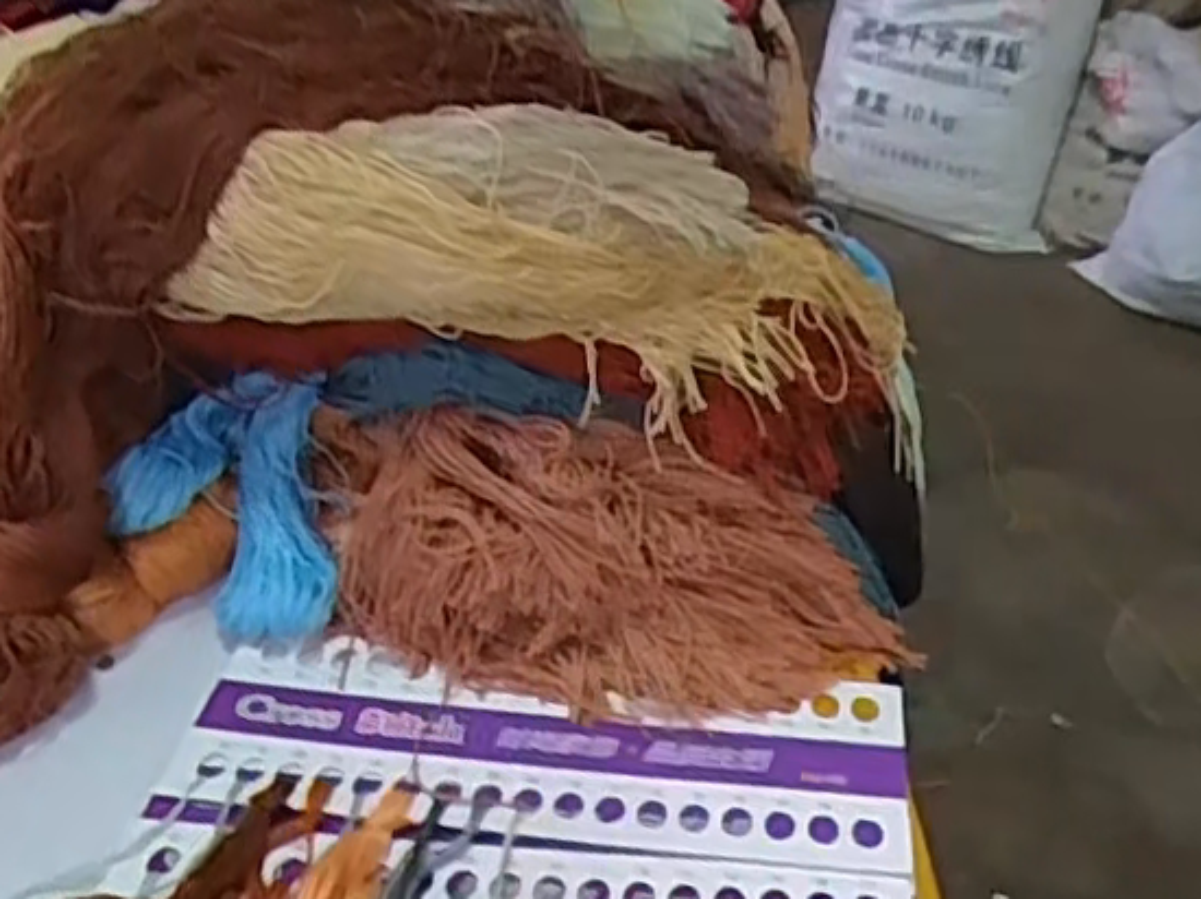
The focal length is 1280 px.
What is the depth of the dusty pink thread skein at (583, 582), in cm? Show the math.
Edge pixels: (340, 609), (924, 659)
True size ≈ 21.1 cm
Size in pixels = √((924 − 340)² + (659 − 609)²) = 586 px
Distance from the camera = focal length × true size ÷ size in pixels = 1280 × 21.1 ÷ 586 = 46.1 cm
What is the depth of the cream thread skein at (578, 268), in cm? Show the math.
Edge pixels: (227, 184), (905, 347)
True size ≈ 25.0 cm
Size in pixels = √((905 − 227)² + (347 − 184)²) = 697 px
Distance from the camera = focal length × true size ÷ size in pixels = 1280 × 25.0 ÷ 697 = 45.9 cm
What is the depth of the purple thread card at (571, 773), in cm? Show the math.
Edge pixels: (191, 725), (909, 778)
True size ≈ 24.1 cm
Size in pixels = √((909 − 191)² + (778 − 725)²) = 720 px
Distance from the camera = focal length × true size ÷ size in pixels = 1280 × 24.1 ÷ 720 = 42.8 cm
